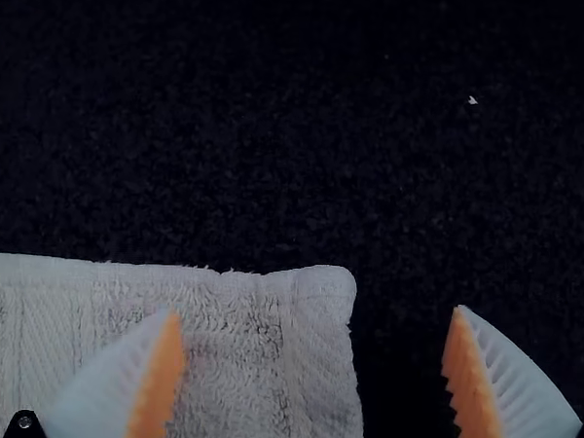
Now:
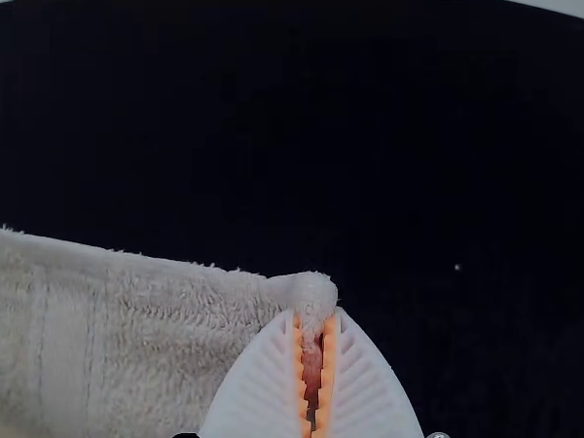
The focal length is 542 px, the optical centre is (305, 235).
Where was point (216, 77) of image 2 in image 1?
out of view
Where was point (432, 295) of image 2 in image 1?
[425, 145]
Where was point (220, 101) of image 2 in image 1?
out of view
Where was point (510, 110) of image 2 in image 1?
out of view
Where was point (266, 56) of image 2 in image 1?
out of view
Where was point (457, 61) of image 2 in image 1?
out of view
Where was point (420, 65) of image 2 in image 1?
out of view
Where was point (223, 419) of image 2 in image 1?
moved
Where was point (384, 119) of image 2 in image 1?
out of view
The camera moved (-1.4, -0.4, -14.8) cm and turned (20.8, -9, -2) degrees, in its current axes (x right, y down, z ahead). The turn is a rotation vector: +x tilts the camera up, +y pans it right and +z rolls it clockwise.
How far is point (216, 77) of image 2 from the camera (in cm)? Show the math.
Match in image 1: out of view, so can't triangulate
Depth ≈ 40.7 cm
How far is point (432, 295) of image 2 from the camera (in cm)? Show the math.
Match in image 1: (425, 145)
Lens distortion: small
With the camera's turn undone = (425, 145) rotated by (-20.8, 9, 2) degrees = (520, 351)
Shift in x = 520 - 432 = 88 px
Pixels from centre = 520 - 305 = 215 px
Depth = (focal length · move right - pixels from centre · move ahead) / shift = (542 · (-1.4) - 215 · (-14.8)) / 88 = (-758.8 - (-3182)) / 88 = 2423.2 / 88 = 27.5 cm
